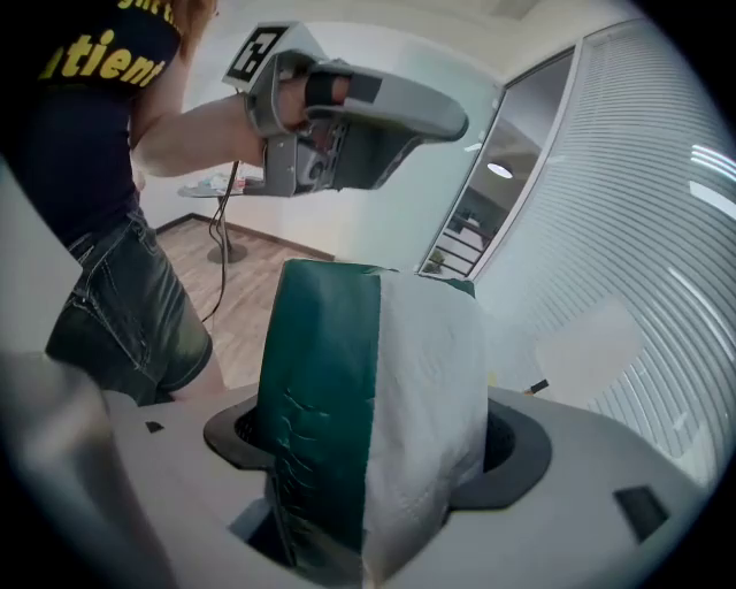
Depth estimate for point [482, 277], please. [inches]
Looks like 30.4 in.
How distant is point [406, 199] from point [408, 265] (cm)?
My estimate is 67.1 cm.
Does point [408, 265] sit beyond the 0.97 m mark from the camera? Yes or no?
yes
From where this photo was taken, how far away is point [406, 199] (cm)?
Around 138.6 cm.
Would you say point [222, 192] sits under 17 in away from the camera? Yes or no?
no
